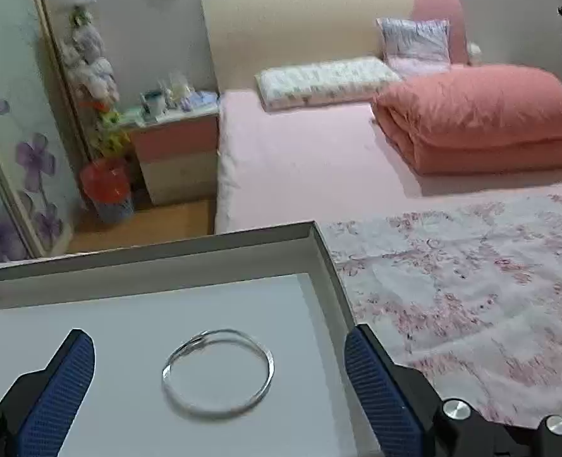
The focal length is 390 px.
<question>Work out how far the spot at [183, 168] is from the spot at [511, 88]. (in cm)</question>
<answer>~153.0 centimeters.</answer>
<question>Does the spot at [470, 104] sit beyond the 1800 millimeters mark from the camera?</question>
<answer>Nope.</answer>
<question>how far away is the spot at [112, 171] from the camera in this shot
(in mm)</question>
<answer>~1840 millimeters.</answer>
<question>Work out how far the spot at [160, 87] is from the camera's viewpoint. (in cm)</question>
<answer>~201.3 centimeters.</answer>
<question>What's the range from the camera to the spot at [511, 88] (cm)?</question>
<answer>~99.7 centimeters.</answer>
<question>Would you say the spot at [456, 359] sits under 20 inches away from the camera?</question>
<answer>Yep.</answer>
